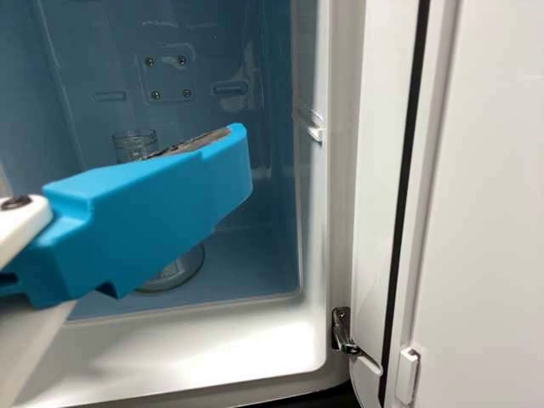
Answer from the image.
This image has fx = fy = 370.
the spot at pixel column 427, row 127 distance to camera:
14.4 cm.
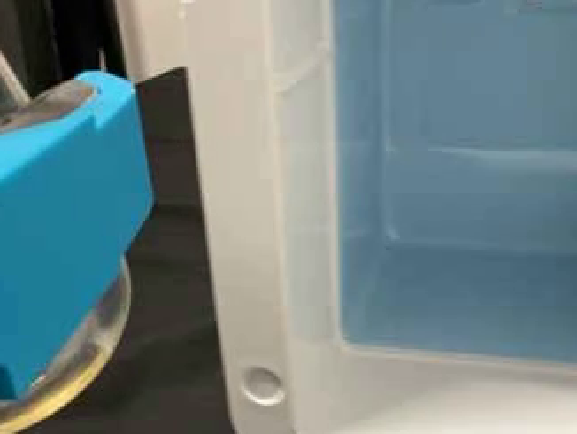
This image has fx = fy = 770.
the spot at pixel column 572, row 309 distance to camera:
42.0 cm.
